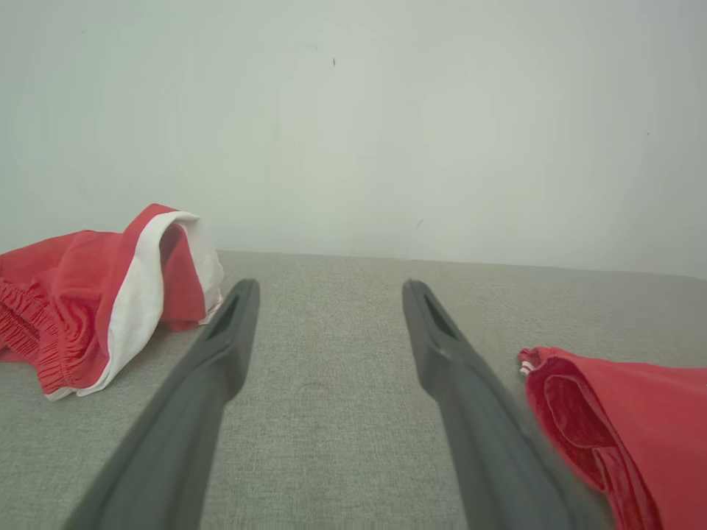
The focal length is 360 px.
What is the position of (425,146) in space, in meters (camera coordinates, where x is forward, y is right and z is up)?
(0.612, 0.119, 0.198)

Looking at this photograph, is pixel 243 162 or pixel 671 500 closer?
pixel 671 500

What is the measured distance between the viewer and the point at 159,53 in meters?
0.492

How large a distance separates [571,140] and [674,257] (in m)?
0.380

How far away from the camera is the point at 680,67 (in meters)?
0.619

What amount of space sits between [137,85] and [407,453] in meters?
0.601

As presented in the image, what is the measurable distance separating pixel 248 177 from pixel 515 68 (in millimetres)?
463

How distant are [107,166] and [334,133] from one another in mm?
380

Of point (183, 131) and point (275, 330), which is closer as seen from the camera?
point (275, 330)

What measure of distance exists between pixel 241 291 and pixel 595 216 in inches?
31.49

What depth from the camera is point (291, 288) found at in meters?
0.380

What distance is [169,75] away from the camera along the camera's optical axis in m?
0.506

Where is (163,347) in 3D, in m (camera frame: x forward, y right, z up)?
(0.277, -0.153, -0.066)

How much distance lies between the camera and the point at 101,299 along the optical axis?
0.229 m

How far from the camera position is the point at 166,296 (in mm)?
266

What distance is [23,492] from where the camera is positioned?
17.4 cm

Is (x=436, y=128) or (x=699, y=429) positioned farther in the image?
(x=436, y=128)

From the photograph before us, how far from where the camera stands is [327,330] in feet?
1.051

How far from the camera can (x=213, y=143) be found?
55.8cm

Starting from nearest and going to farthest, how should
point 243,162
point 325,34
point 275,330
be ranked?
1. point 275,330
2. point 325,34
3. point 243,162

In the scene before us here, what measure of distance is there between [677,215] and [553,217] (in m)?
0.266

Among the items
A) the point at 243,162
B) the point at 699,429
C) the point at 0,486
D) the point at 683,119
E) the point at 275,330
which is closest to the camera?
the point at 0,486

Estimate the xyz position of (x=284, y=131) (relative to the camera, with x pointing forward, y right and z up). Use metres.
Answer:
(0.566, -0.111, 0.216)
